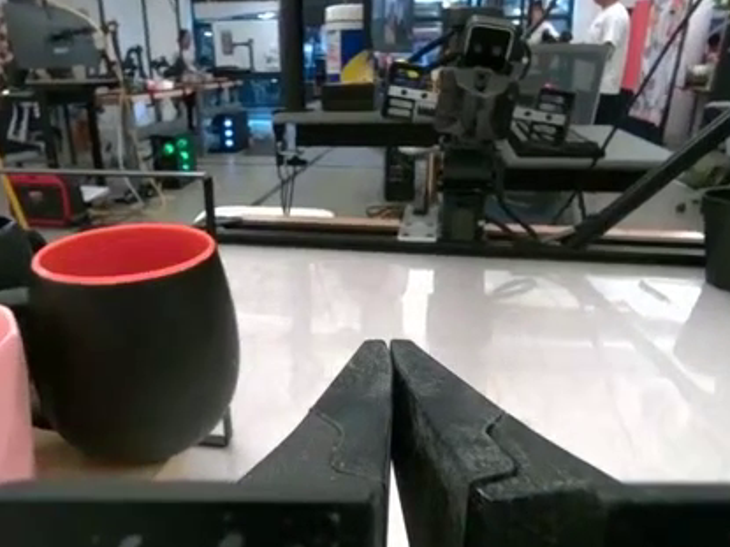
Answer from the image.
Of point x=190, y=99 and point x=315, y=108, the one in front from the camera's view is point x=315, y=108.
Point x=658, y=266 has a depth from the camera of 701 millimeters.
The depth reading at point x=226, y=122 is 4351 millimeters.
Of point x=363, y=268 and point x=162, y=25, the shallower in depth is point x=363, y=268.
